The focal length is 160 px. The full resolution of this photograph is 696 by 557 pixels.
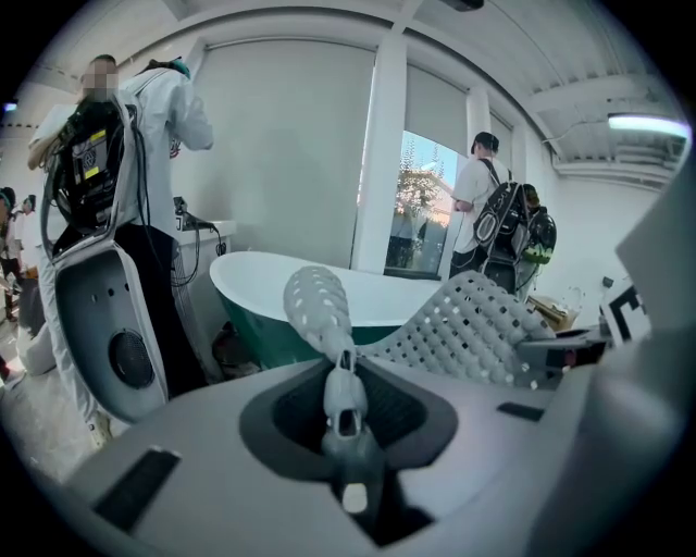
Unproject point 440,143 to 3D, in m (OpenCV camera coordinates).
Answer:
(0.799, -1.138, 1.024)

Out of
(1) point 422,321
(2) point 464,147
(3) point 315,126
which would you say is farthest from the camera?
(2) point 464,147

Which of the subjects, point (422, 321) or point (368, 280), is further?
point (368, 280)

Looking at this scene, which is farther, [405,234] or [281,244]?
[405,234]

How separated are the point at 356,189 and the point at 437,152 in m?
0.806

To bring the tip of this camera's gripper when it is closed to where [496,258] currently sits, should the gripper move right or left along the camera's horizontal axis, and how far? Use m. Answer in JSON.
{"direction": "right", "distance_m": 0.839}

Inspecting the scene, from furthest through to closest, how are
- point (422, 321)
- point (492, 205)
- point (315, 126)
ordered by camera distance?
point (315, 126), point (492, 205), point (422, 321)

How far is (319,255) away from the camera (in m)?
1.193

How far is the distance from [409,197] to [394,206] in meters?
0.292

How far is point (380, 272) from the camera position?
1174 mm

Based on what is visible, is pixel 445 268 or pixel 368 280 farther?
pixel 445 268

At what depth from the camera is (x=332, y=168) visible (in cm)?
99.3

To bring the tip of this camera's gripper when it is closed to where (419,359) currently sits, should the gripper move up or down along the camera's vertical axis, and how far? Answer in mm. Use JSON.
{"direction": "down", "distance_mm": 40}

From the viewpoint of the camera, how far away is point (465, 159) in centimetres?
109.6

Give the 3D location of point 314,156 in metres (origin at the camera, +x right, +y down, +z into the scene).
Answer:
(-0.206, -0.823, 0.941)

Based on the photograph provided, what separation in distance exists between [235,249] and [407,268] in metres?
1.525

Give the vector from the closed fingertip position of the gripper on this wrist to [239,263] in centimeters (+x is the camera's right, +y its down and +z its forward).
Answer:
(-49.4, -12.2, 56.8)

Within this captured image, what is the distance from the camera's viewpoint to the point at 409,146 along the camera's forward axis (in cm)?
101.7

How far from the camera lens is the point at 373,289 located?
1.027m

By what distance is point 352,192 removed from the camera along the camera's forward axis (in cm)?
107.9

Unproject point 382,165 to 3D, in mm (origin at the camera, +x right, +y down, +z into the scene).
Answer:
(237, -732, 927)

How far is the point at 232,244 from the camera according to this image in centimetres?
102.9

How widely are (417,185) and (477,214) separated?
56.9cm

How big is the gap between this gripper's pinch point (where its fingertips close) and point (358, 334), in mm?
367

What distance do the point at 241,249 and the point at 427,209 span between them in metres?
1.504

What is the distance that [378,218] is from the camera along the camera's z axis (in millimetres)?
1042

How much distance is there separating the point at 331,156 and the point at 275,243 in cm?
71.8
